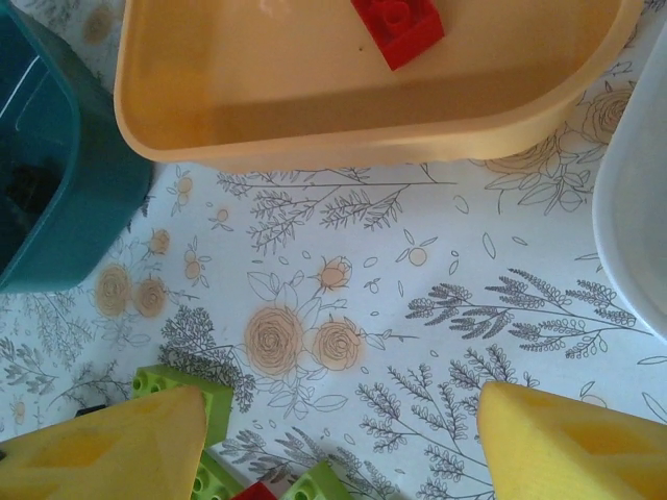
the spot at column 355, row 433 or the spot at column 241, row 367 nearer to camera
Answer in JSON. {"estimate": "spot at column 355, row 433"}
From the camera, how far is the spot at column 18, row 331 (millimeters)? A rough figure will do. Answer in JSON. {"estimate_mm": 347}
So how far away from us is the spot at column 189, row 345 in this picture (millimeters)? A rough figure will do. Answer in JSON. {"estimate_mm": 265}
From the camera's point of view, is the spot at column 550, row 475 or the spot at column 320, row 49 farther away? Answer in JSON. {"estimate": "spot at column 320, row 49"}
